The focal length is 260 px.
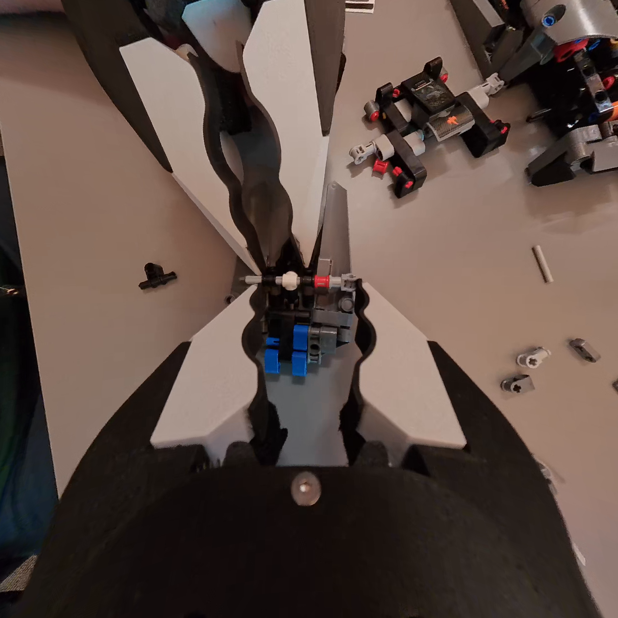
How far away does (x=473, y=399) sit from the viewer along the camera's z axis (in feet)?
0.23

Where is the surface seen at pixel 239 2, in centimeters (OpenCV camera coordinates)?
(-2.7, -11.8, 10.0)

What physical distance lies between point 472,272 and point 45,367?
0.29 metres

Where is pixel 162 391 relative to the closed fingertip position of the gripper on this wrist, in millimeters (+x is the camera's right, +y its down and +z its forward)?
(-41, 38, -80)

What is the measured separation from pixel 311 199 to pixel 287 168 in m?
0.02

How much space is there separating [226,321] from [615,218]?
240mm

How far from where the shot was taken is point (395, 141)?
0.16m

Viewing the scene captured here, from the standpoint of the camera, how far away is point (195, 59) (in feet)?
0.33

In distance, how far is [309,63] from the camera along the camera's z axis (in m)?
0.09

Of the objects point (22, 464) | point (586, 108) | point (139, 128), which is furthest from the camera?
point (22, 464)

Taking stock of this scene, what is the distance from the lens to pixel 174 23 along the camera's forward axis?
9.5 centimetres

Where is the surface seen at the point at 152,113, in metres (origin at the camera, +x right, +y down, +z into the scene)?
(-0.062, -0.077, 0.102)

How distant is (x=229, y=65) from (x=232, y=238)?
7.7cm

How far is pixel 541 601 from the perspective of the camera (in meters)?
0.04

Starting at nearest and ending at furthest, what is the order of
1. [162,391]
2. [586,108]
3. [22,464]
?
[162,391]
[586,108]
[22,464]

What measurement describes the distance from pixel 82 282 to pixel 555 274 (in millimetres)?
309

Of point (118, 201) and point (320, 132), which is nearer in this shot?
point (320, 132)

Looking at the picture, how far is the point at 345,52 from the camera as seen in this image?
18.1 cm

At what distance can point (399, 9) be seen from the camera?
181mm

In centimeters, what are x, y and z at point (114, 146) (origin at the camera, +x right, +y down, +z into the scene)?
(-13.8, -11.5, 18.3)

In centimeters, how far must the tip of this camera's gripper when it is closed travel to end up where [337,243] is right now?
3.0

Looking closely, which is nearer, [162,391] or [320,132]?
[162,391]

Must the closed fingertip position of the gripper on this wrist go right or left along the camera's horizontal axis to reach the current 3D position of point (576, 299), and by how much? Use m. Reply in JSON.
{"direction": "right", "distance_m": 0.164}

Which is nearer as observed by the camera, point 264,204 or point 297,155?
point 297,155

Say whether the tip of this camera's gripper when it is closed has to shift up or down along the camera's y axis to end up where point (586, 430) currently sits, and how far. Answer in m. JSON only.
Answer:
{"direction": "down", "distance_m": 0.087}

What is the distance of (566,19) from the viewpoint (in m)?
0.13
